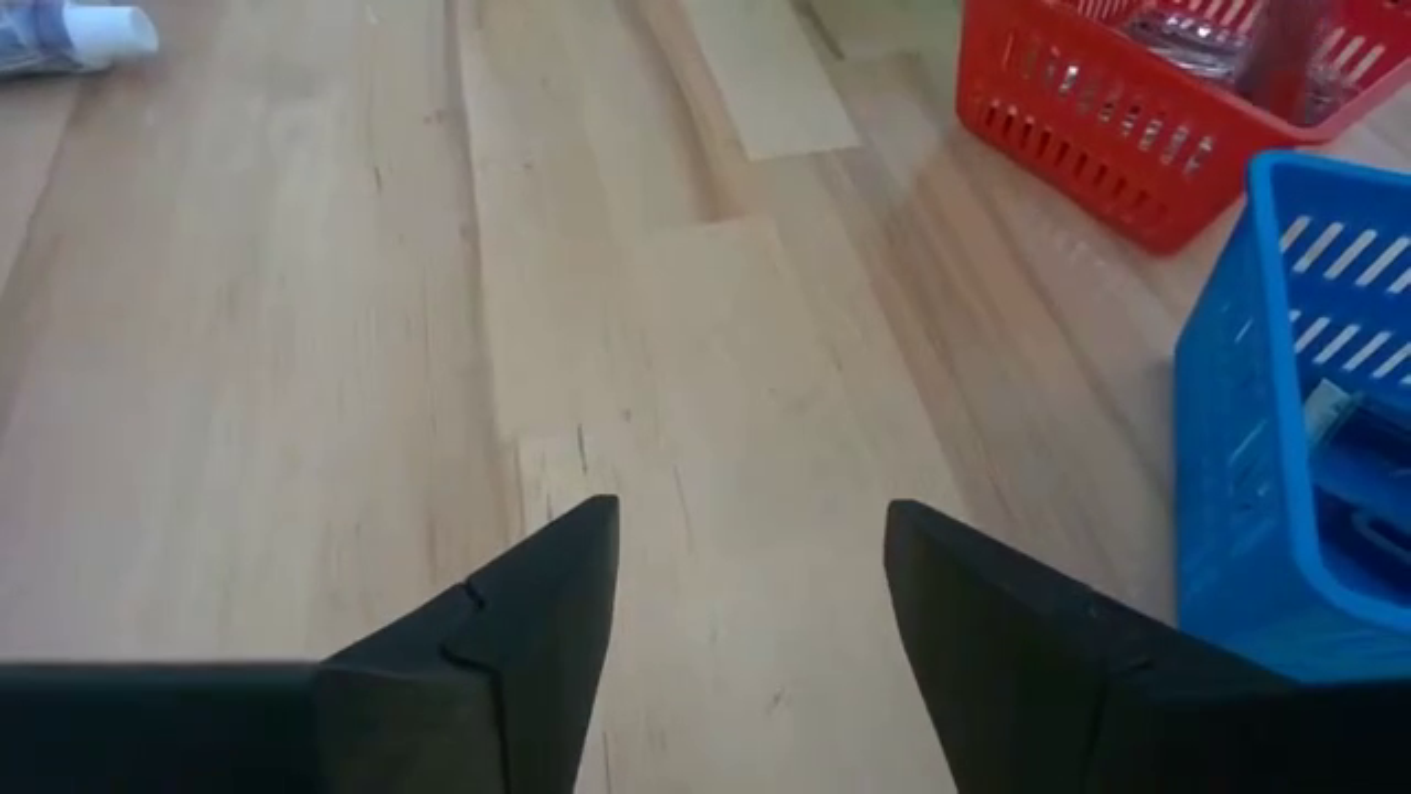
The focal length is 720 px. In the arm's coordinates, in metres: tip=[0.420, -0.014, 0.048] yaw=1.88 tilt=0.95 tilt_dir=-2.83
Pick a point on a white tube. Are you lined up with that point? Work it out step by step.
White tube: at (60, 36)
Spot straight below the gripper: (747, 634)
Gap right in the image ≈ -0.236 m
Gap up in the image ≈ 0.198 m
Image right, in the arm's axes = (cos(yaw), sin(yaw)) = (cos(1.88), sin(1.88)) = (-0.304, 0.953)
Image up, in the arm's axes = (-sin(yaw), cos(yaw)) = (-0.953, -0.304)
Move = gap right · image right + gap up · image up = -0.236 · (-0.304, 0.953) + 0.198 · (-0.953, -0.304) = (-0.117, -0.285) m
Goal = tip + move = (0.420, -0.014) + (-0.117, -0.285) = (0.303, -0.299) m
Length of the move = √((-0.117)² + (-0.285)²) = 0.308 m
Lined up (within 0.02 m)? 0.308 ≥ 0.02, so no
